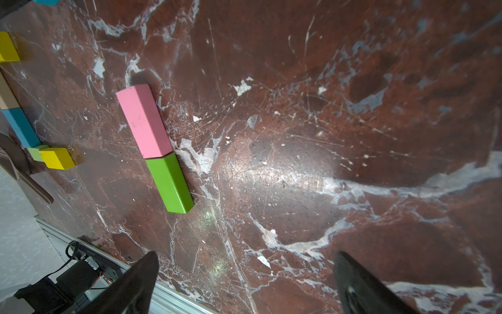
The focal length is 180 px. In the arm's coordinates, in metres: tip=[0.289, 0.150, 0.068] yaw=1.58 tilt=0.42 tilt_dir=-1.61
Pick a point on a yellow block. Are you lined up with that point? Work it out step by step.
Yellow block: at (56, 157)
Where the gripper would land: (277, 192)
Error right in the picture ≈ -0.336 m
Error up in the picture ≈ -0.028 m (as if seen from straight overhead; perspective puts the point's pixel above the landing spot)
Picture right, in the arm's axes = (cos(yaw), sin(yaw)) = (cos(1.58), sin(1.58)) = (-0.009, 1.000)
Picture up, in the arm's axes = (-sin(yaw), cos(yaw)) = (-1.000, -0.009)
Move = error right · picture right + error up · picture up = -0.336 · (-0.009, 1.000) + (-0.028) · (-1.000, -0.009) = (0.031, -0.336) m
New position = tip + move = (0.289, 0.150) + (0.031, -0.336) = (0.320, -0.186) m
Distance to move = √(0.031² + (-0.336)²) = 0.337 m
Lined up (within 0.02 m)? 0.337 ≥ 0.02, so no
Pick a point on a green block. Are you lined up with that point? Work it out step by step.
Green block: at (164, 167)
Where the gripper would land: (277, 192)
Error right in the picture ≈ -0.107 m
Error up in the picture ≈ 0.006 m
Picture right, in the arm's axes = (cos(yaw), sin(yaw)) = (cos(1.58), sin(1.58)) = (-0.009, 1.000)
Picture up, in the arm's axes = (-sin(yaw), cos(yaw)) = (-1.000, -0.009)
Move = error right · picture right + error up · picture up = -0.107 · (-0.009, 1.000) + 0.006 · (-1.000, -0.009) = (-0.005, -0.107) m
New position = tip + move = (0.289, 0.150) + (-0.005, -0.107) = (0.284, 0.043) m
Distance to move = √((-0.005)² + (-0.107)²) = 0.107 m
Lined up (within 0.02 m)? 0.107 ≥ 0.02, so no
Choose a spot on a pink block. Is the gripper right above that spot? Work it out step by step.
Pink block: at (135, 97)
Where the gripper would land: (277, 192)
Error right in the picture ≈ -0.124 m
Error up in the picture ≈ 0.065 m
Picture right, in the arm's axes = (cos(yaw), sin(yaw)) = (cos(1.58), sin(1.58)) = (-0.009, 1.000)
Picture up, in the arm's axes = (-sin(yaw), cos(yaw)) = (-1.000, -0.009)
Move = error right · picture right + error up · picture up = -0.124 · (-0.009, 1.000) + 0.065 · (-1.000, -0.009) = (-0.064, -0.125) m
New position = tip + move = (0.289, 0.150) + (-0.064, -0.125) = (0.225, 0.025) m
Distance to move = √((-0.064)² + (-0.125)²) = 0.140 m
Lined up (within 0.02 m)? 0.140 ≥ 0.02, so no
